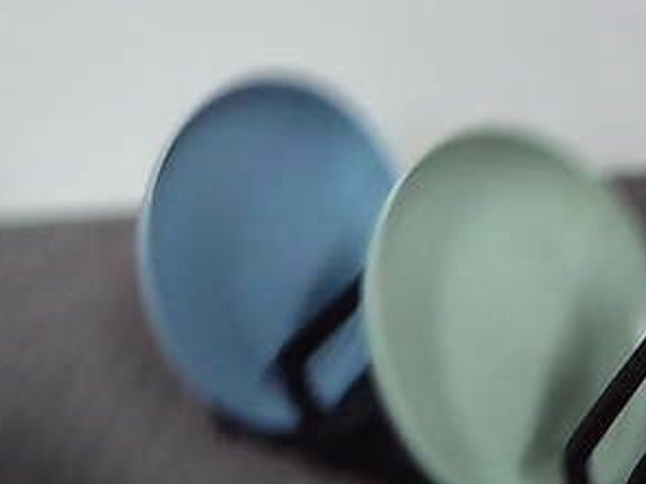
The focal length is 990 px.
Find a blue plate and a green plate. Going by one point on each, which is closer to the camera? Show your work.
Blue plate: pixel (270, 187), depth ≈ 56.5 cm
Green plate: pixel (513, 270), depth ≈ 50.0 cm
Compare the depths: 50.0 < 56.5
Closer: green plate
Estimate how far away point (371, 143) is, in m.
0.58
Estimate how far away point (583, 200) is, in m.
0.51
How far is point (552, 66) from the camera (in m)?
0.71
